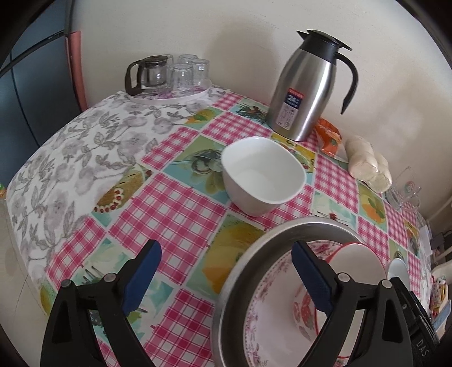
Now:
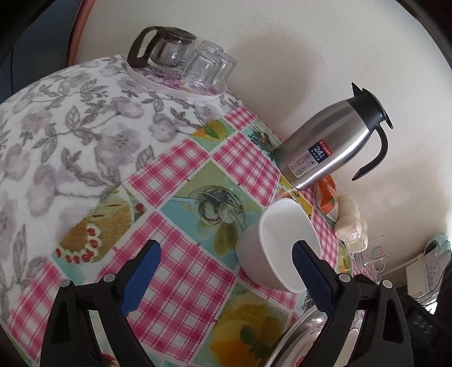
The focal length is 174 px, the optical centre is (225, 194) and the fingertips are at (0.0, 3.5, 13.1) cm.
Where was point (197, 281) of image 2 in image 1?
[191, 213]
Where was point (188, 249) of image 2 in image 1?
[183, 191]
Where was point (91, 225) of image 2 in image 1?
[117, 189]
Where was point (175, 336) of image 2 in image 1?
[171, 257]
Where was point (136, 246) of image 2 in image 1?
[146, 194]
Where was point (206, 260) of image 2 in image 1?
[198, 197]
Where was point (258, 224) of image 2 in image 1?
[223, 161]
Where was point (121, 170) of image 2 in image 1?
[135, 156]
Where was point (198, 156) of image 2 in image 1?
[190, 134]
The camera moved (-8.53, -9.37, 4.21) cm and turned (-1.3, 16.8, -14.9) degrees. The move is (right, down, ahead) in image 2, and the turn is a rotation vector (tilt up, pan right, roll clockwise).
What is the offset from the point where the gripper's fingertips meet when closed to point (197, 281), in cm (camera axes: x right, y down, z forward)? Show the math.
Same point in image 1: (191, 213)
Lens distortion: too large to triangulate
Depth by eye ≈ 16.6 cm
Right of the camera ≈ -2.9 cm
Down from the camera ≈ 9.3 cm
From the fingertips = (right, down, depth) - fingertips = (-2.9, 9.3, 16.6) - (0.0, 3.5, 13.1) = (-2.9, 5.8, 3.5) cm
Between the fingers? no
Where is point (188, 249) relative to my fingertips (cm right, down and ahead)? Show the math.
Same point in image 1: (183, 191)
Lens distortion: small
Without the rotation = (183, 191) rotated by (1.3, -16.8, 14.9) degrees = (127, 167)
Parallax in y = 167 - 249 = -82 px
Pixels from centre = 167 - 194 = -27 px
Depth = (focal length · move down - pixels from centre · move ahead) / parallax = (174 · (-9.37) - (-27) · 4.21) / (-82) = (-1630.38 - (-113.67)) / (-82) = -1516.71 / (-82) = 18.5 cm
Right of the camera ≈ -4.2 cm
Down from the camera ≈ 6.2 cm
From the fingertips = (right, down, depth) - fingertips = (-4.2, 6.2, 18.5) - (0.0, 3.5, 13.1) = (-4.2, 2.7, 5.4) cm
Between the fingers? no
